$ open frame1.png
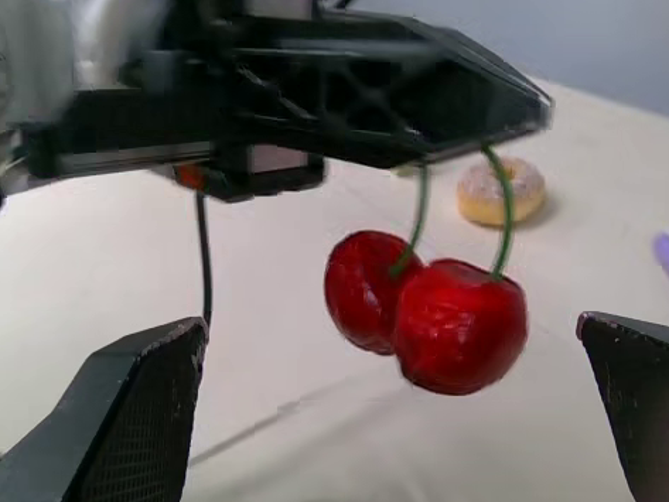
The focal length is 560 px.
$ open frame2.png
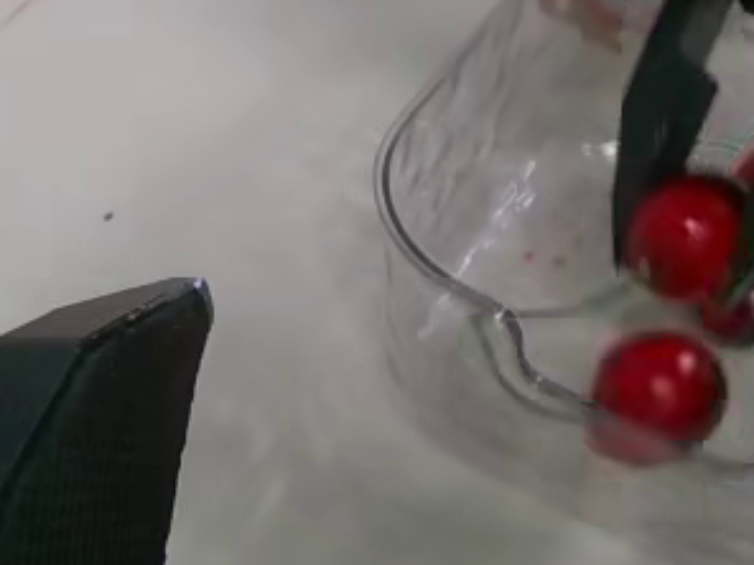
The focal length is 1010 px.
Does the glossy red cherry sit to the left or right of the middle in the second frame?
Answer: Right.
